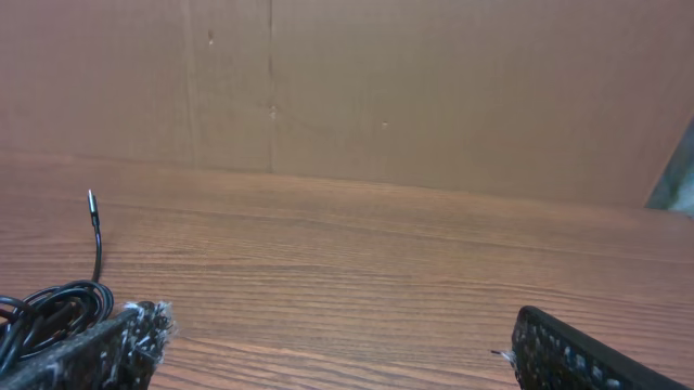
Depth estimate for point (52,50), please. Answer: 591 mm or so.
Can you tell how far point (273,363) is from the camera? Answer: Depth: 290 mm.
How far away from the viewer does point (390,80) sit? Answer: 566 mm, roughly.
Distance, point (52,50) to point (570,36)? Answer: Estimated: 834 mm.
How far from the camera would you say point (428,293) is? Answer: I'd say 381 mm.
